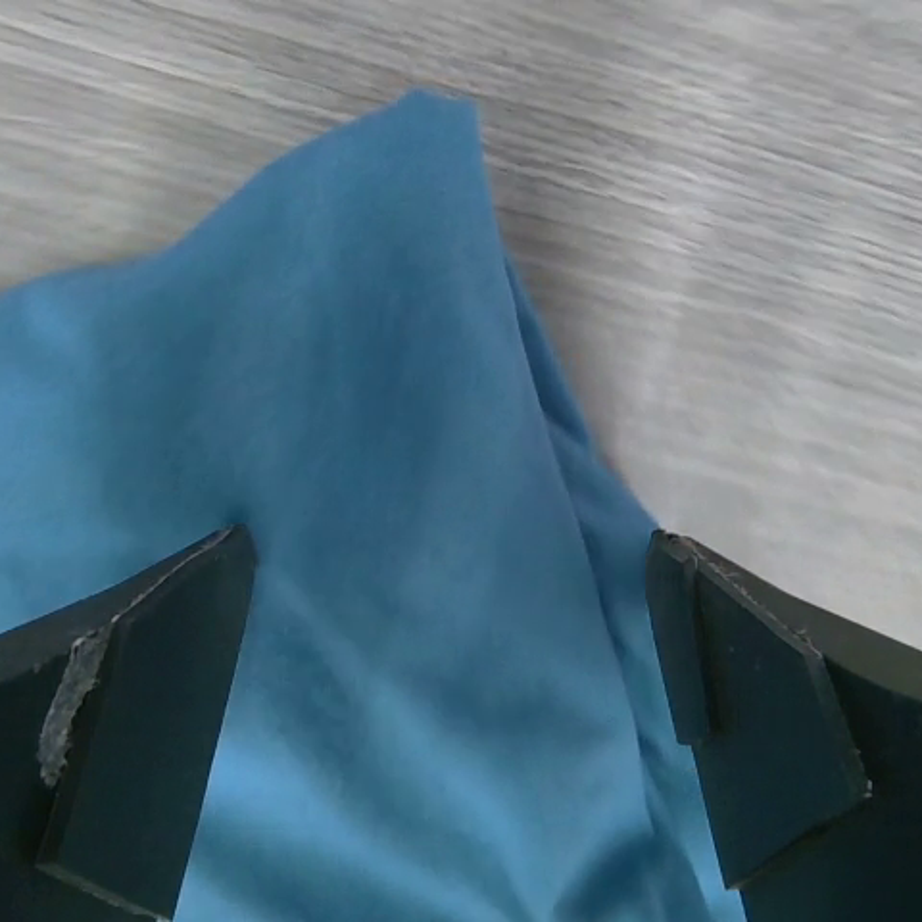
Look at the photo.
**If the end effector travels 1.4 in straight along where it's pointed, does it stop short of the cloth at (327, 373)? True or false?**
false

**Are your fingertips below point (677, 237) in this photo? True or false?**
true

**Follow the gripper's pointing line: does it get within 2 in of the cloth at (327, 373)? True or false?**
true

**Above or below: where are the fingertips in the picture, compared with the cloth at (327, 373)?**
below

